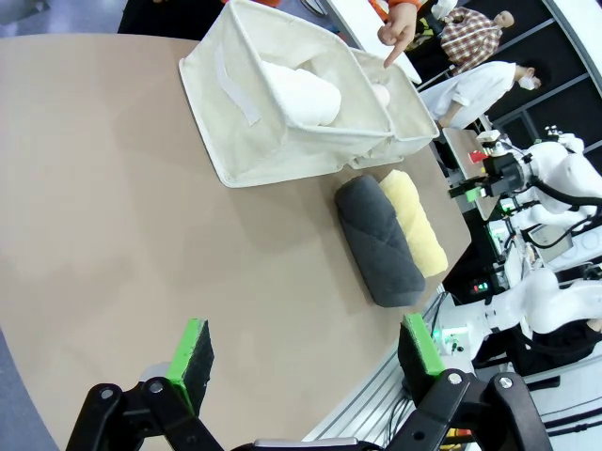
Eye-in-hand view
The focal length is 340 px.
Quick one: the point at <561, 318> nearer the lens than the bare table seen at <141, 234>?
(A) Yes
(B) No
B
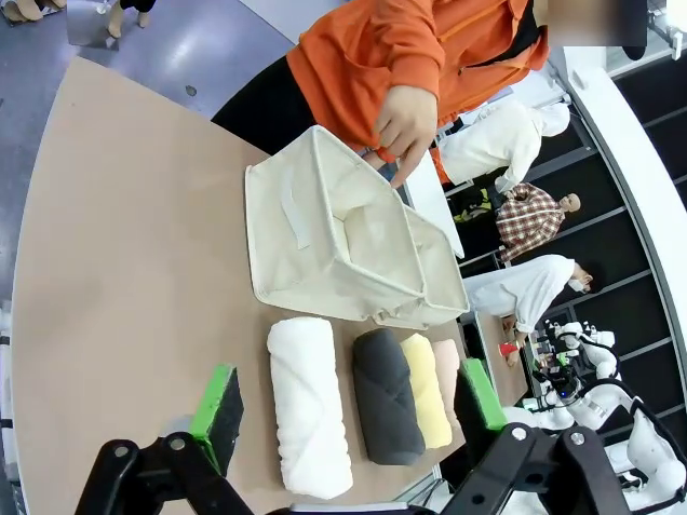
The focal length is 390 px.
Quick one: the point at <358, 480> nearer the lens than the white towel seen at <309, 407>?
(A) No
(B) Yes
A
